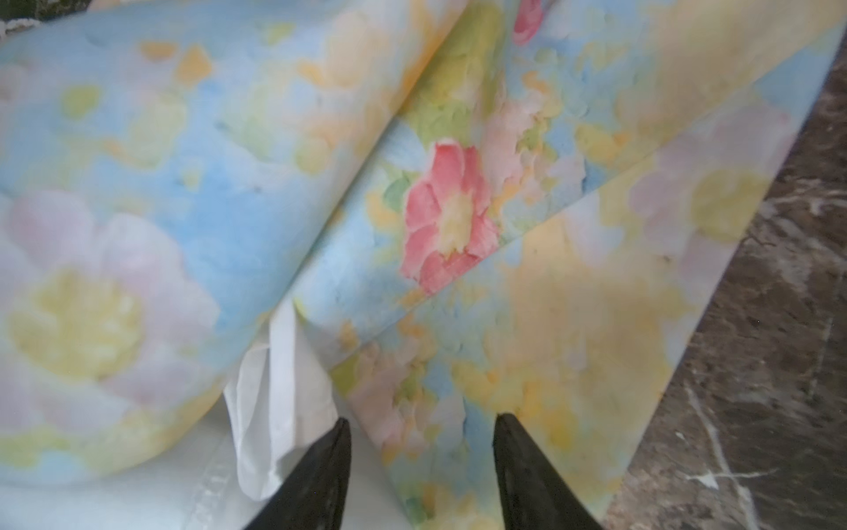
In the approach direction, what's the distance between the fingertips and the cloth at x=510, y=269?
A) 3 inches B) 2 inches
B

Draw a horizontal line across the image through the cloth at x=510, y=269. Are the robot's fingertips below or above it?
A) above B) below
B

